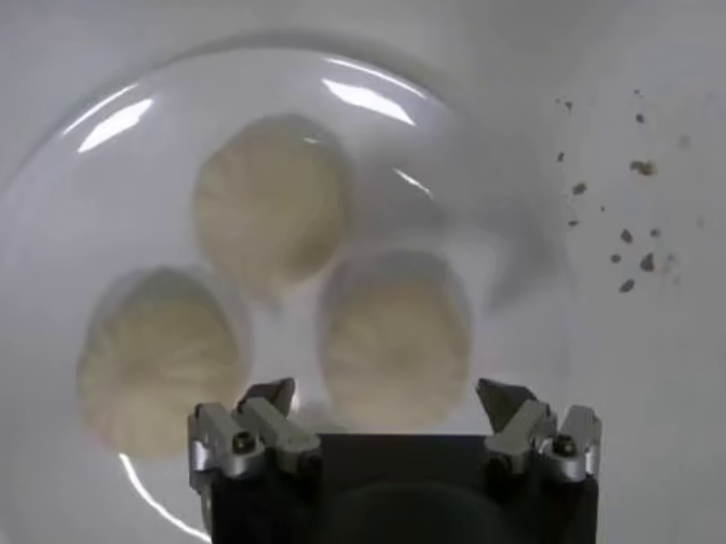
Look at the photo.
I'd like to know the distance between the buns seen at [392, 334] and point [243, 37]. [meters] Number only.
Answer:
0.183
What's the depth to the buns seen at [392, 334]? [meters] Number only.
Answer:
0.267
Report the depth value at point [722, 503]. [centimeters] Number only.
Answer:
27.5
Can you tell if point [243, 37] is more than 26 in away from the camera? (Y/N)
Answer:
N.
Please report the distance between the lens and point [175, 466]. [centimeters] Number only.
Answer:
26.0
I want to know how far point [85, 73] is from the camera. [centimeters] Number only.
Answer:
26.2
